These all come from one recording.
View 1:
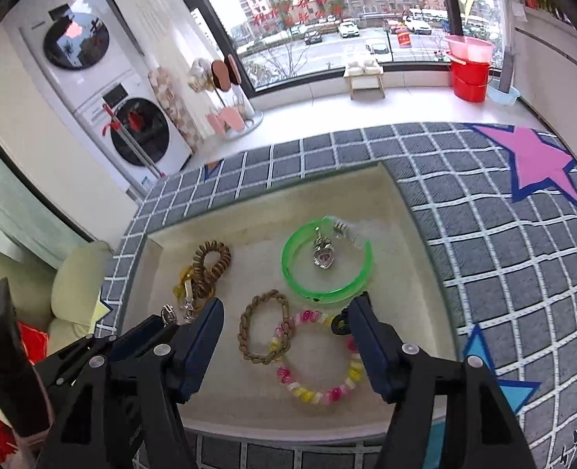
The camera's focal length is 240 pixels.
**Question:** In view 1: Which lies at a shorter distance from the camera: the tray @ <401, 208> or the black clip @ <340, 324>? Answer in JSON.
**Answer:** {"answer": "black clip"}

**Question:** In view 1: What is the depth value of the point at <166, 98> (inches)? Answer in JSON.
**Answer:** {"answer_in": 53.0}

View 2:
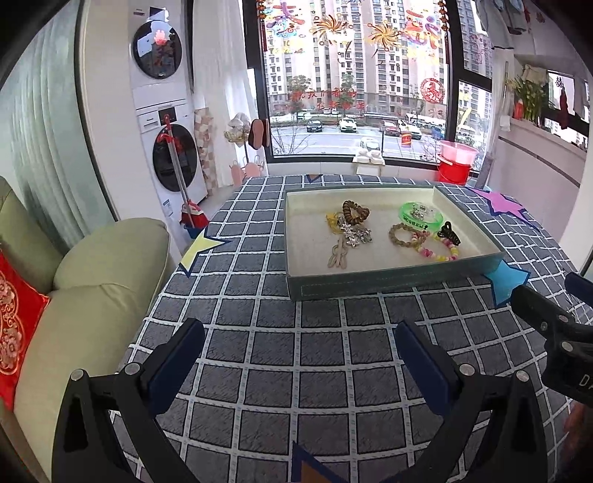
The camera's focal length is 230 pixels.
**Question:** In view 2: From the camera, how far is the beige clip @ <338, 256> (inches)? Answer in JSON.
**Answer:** {"answer_in": 10.7}

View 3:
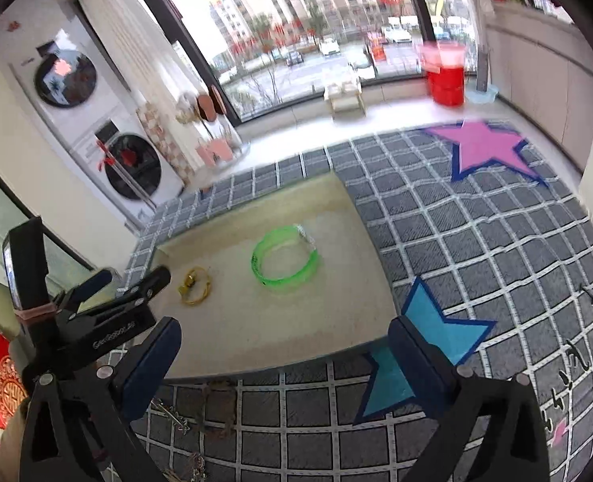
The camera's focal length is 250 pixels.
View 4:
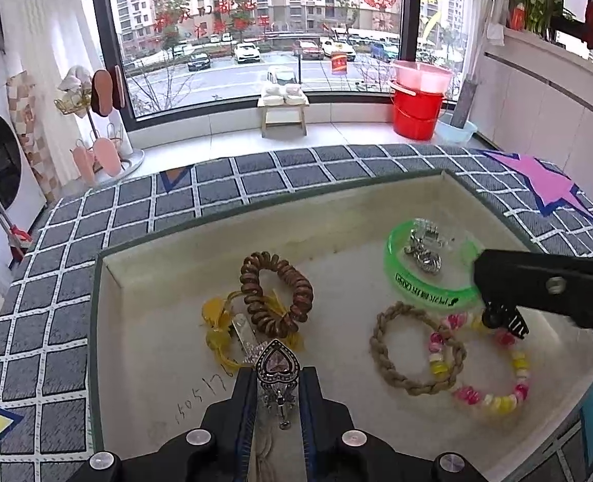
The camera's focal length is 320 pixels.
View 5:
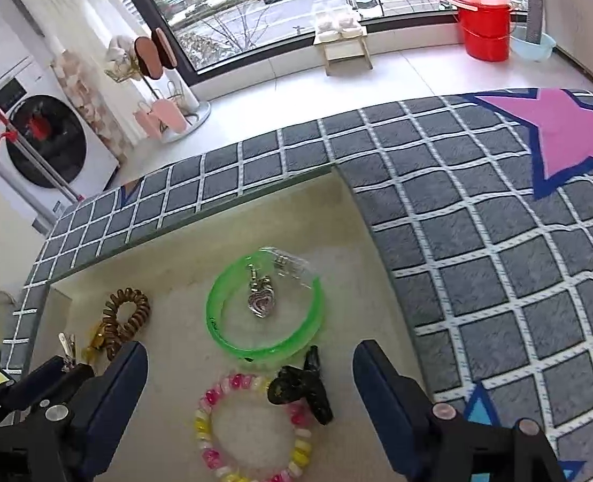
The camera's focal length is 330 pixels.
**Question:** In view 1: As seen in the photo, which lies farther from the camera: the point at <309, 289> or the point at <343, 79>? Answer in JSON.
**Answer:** {"answer": "point at <343, 79>"}

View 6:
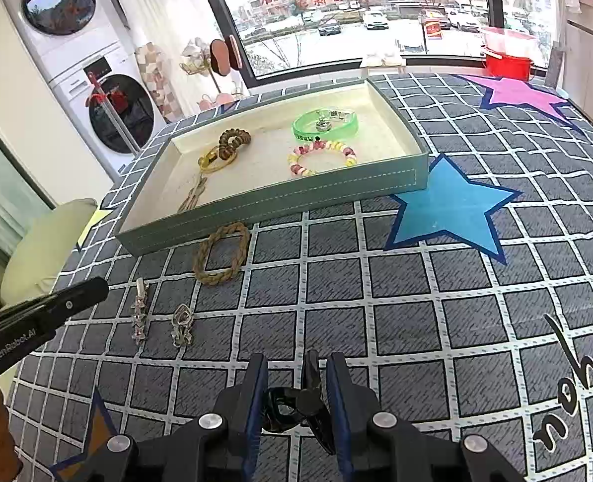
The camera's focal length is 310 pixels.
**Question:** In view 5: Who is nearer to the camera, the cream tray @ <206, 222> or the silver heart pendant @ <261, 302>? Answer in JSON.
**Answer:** {"answer": "silver heart pendant"}

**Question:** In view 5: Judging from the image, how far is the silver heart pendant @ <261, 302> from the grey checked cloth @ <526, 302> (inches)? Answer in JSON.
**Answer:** {"answer_in": 6.4}

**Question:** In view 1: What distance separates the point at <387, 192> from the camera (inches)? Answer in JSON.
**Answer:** {"answer_in": 8.1}

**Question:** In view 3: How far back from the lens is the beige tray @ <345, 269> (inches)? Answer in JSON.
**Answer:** {"answer_in": 9.3}

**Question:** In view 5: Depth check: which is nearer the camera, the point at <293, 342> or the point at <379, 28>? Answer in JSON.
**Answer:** {"answer": "point at <293, 342>"}

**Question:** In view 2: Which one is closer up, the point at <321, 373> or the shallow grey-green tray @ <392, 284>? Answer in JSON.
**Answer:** {"answer": "point at <321, 373>"}

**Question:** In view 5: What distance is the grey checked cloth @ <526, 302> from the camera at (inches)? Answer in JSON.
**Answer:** {"answer_in": 6.1}

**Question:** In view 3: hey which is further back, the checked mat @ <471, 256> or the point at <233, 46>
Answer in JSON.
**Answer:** {"answer": "point at <233, 46>"}

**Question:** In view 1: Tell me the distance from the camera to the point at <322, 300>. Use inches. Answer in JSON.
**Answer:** {"answer_in": 6.7}

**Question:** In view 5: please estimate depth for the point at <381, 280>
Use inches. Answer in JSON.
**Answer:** {"answer_in": 7.2}

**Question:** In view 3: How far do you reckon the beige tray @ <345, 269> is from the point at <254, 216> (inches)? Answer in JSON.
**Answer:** {"answer_in": 5.6}

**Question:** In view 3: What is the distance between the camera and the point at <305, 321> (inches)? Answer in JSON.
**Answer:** {"answer_in": 8.4}

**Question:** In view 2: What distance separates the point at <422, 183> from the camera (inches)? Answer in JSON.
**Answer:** {"answer_in": 18.2}

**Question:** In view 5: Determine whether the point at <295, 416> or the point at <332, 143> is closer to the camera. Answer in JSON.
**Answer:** {"answer": "point at <295, 416>"}

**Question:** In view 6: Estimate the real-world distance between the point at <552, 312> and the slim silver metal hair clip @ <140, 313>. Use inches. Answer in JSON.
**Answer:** {"answer_in": 12.1}

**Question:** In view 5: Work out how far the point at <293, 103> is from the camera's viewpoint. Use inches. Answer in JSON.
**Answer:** {"answer_in": 58.7}

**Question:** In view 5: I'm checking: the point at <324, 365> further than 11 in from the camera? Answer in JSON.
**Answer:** {"answer": false}

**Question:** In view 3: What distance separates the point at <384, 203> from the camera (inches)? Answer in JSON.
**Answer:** {"answer_in": 10.7}

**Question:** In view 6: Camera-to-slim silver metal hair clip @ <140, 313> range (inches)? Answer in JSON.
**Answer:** {"answer_in": 8.9}

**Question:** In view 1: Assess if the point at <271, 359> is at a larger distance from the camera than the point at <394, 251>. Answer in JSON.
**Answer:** {"answer": false}

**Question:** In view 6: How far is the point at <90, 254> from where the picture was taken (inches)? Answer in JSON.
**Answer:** {"answer_in": 12.7}

